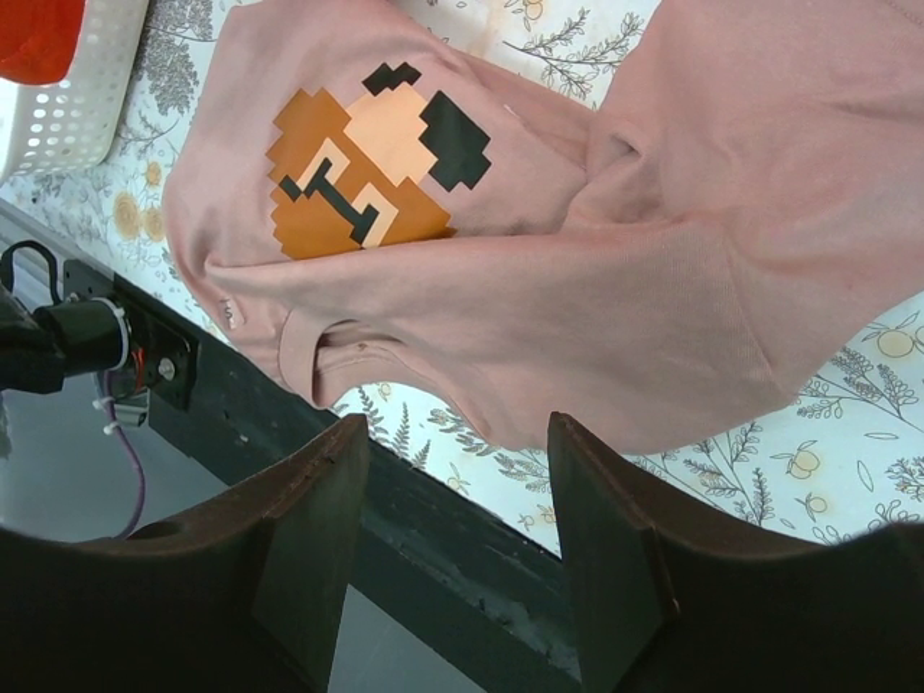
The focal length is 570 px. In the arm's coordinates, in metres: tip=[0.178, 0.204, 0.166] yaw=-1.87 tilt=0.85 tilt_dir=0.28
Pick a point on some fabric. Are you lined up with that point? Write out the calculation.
Fabric: pixel (643, 266)
Going straight down, the gripper lands at: (583, 362)
Offset right in the image ≈ 0.027 m
Offset up in the image ≈ 0.040 m
Image right, in the arm's axes = (cos(yaw), sin(yaw)) = (cos(-1.87), sin(-1.87)) = (-0.295, -0.956)
Image up, in the arm's axes = (-sin(yaw), cos(yaw)) = (0.956, -0.295)
Move = offset right × image right + offset up × image up = 0.027 × (-0.295, -0.956) + 0.040 × (0.956, -0.295) = (0.030, -0.038) m
Target = tip + move = (0.178, 0.204) + (0.030, -0.038) = (0.208, 0.166) m
Length of the move = √(0.030² + (-0.038)²) = 0.048 m
Lined up (within 0.02 m)? 0.048 ≥ 0.02, so no
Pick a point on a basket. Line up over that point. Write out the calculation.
Basket: pixel (55, 126)
Going straight down, the gripper lands at: (583, 362)
Offset right in the image ≈ -0.397 m
Offset up in the image ≈ 0.130 m
Image right, in the arm's axes = (cos(yaw), sin(yaw)) = (cos(-1.87), sin(-1.87)) = (-0.295, -0.956)
Image up, in the arm's axes = (-sin(yaw), cos(yaw)) = (0.956, -0.295)
Move = offset right × image right + offset up × image up = -0.397 × (-0.295, -0.956) + 0.130 × (0.956, -0.295) = (0.241, 0.341) m
Target = tip + move = (0.178, 0.204) + (0.241, 0.341) = (0.419, 0.545) m
Length of the move = √(0.241² + 0.341²) = 0.418 m
Lined up already (within 0.02 m)? 0.418 ≥ 0.02, so no
